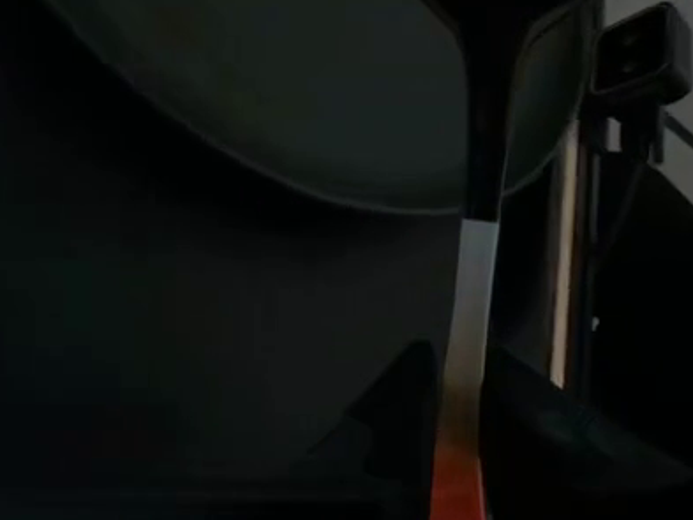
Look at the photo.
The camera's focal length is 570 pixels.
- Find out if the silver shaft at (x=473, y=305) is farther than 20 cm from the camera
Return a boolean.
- False
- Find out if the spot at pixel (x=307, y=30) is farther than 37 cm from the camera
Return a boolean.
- False
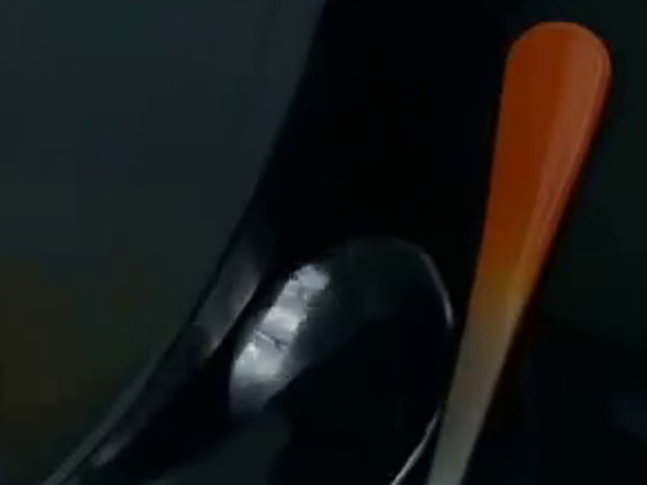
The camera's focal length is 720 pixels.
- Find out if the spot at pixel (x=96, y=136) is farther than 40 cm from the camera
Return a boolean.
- False
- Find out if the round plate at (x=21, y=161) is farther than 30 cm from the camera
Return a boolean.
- False
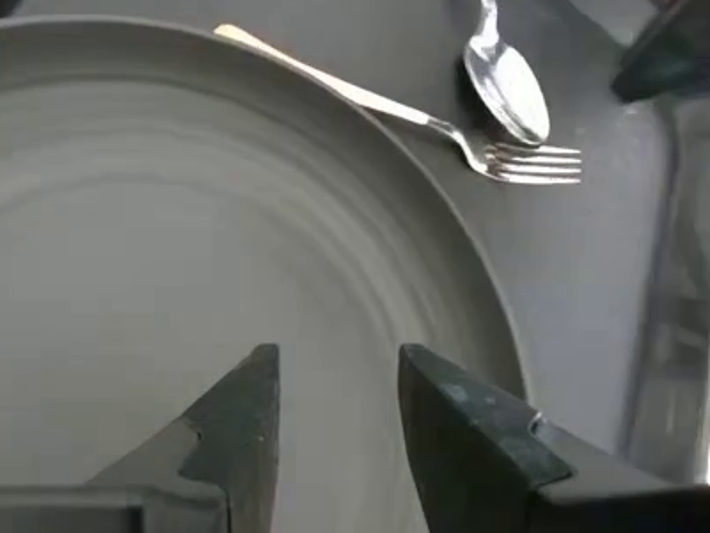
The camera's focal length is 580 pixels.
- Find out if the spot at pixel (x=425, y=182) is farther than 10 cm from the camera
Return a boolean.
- True
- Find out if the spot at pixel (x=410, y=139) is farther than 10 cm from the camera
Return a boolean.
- True
